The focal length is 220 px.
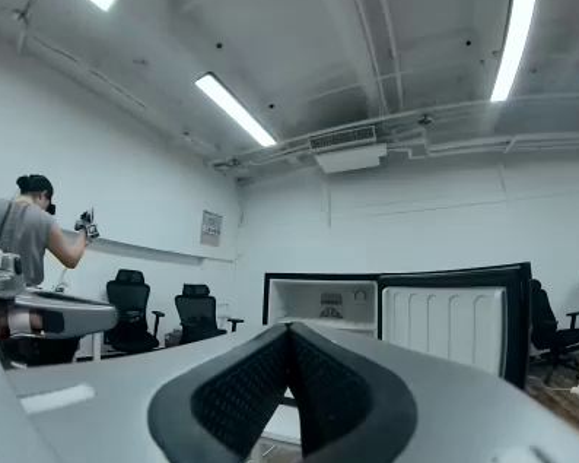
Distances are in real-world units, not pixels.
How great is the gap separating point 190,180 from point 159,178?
544 millimetres

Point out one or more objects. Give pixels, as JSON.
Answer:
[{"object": "shelf", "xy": [324, 322]}]

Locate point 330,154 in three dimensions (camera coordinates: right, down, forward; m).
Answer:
(0.557, -1.055, 2.870)

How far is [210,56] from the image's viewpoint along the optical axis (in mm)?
1919

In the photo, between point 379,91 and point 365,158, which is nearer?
point 379,91

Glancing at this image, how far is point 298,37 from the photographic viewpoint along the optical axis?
69.57 inches

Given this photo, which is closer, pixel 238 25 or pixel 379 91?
pixel 238 25

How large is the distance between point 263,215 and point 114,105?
285.6 centimetres

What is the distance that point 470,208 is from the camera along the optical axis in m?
2.491

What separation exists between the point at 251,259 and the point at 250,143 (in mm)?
1992

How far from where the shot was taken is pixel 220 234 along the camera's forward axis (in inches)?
149.68

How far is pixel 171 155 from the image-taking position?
2928 millimetres

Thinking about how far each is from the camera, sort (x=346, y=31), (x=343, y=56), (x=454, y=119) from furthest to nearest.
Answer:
1. (x=454, y=119)
2. (x=343, y=56)
3. (x=346, y=31)

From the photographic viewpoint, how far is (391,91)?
2292 mm

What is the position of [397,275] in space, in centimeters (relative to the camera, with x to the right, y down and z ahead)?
(29.3, 12.2, 56.1)

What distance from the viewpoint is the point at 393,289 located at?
574 mm

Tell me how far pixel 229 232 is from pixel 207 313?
1.808 meters

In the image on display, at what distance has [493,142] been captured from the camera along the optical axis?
80.96 inches
